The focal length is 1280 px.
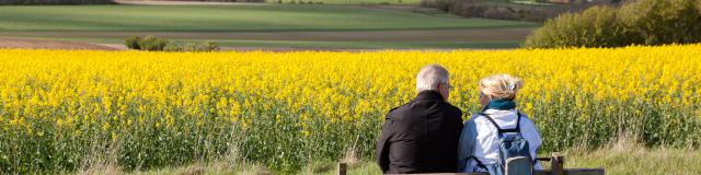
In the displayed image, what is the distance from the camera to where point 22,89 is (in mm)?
15328

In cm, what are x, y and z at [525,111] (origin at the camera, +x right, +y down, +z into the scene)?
(189, 25, 1388)

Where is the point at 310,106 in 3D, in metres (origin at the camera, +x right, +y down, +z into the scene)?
(-0.42, 0.20, 13.45)

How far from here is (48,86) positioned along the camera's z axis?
16188 mm

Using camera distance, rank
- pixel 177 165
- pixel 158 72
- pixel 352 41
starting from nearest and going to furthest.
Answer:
pixel 177 165, pixel 158 72, pixel 352 41

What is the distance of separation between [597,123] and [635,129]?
16.6 inches

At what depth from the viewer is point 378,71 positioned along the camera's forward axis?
17.5 m

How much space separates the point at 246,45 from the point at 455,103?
44382 millimetres

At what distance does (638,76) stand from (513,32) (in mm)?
51827

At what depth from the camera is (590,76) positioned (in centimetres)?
1622

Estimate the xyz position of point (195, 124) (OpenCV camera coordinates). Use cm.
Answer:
(-157, 37, 1304)

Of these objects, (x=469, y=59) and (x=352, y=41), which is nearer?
(x=469, y=59)

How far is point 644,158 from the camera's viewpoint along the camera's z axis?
1184 cm

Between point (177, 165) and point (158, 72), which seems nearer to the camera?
point (177, 165)

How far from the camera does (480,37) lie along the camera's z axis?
65188 mm

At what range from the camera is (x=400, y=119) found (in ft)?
23.4

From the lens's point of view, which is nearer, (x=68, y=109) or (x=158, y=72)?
(x=68, y=109)

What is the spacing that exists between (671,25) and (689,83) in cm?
2204

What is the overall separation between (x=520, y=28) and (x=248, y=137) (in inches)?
2287

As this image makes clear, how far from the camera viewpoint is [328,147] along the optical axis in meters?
13.1

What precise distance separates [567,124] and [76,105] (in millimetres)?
5275

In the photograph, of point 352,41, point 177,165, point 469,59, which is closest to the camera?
point 177,165

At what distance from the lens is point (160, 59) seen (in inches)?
924
